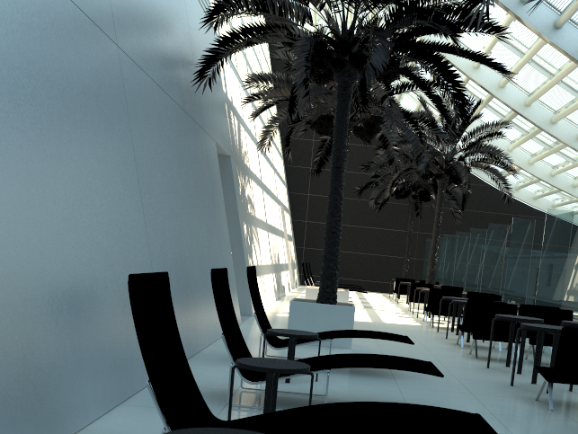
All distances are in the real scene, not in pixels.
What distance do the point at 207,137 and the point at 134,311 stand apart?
975 centimetres

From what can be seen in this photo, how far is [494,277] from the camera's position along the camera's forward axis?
20.1 meters

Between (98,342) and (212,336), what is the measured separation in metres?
5.11

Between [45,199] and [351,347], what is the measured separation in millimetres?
7102

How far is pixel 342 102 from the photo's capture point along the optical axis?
12.6 m

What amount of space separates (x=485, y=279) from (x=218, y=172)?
8.82 meters

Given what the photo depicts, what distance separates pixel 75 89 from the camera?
6.64 metres

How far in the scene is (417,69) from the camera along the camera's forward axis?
63.2 ft

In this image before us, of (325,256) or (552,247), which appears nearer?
(325,256)

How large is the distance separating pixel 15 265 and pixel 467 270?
63.7 ft

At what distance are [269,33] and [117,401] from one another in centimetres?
737

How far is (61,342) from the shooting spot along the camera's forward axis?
17.4ft

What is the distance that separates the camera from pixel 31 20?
19.4ft

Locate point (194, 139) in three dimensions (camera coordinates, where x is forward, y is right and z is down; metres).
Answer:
(12.24, -1.39, -1.11)

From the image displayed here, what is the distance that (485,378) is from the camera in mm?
9702

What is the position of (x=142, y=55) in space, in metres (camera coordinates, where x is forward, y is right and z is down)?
(9.46, -1.63, -1.77)

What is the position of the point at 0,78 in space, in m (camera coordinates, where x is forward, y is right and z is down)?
(5.14, -1.74, -0.81)

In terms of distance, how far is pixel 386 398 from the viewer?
7604mm

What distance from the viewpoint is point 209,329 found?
10975 mm

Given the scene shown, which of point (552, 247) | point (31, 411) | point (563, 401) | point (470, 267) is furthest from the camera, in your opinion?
point (470, 267)

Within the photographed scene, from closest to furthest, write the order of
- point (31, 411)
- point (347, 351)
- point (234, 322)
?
1. point (31, 411)
2. point (234, 322)
3. point (347, 351)

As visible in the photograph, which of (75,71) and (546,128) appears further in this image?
(546,128)

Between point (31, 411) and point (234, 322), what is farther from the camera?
point (234, 322)
